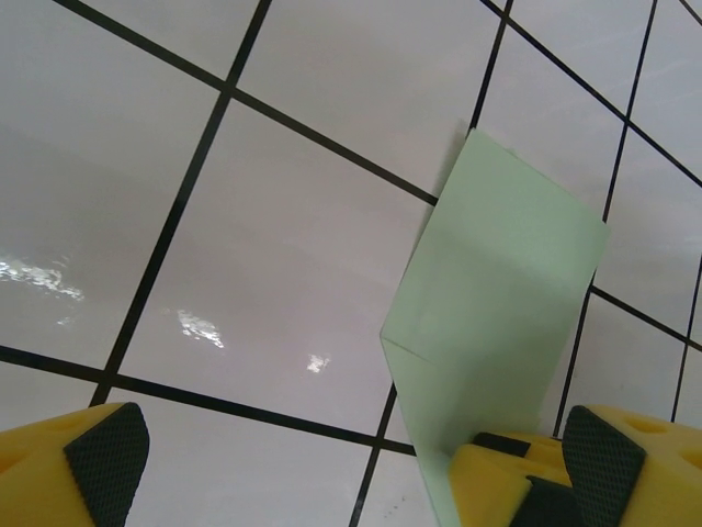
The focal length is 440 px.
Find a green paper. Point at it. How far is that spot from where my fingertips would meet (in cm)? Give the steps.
Where the fingertips would meet: pixel (355, 424), depth: about 9.4 cm
Green paper: pixel (488, 301), depth: about 19.6 cm
Forward = object depth - fingertip depth = 19.6 - 9.4 = 10.2 cm
Right of the fingertips: about 6.2 cm
Down from the fingertips: about -1.8 cm
Straight-line distance = sqrt(forward^2 + right^2 + down^2) = sqrt(10.2^2 + 6.2^2 + (-1.8)^2) = 12.1 cm
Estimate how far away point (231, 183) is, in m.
0.147
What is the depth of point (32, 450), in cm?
7.1
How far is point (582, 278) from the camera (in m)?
0.225
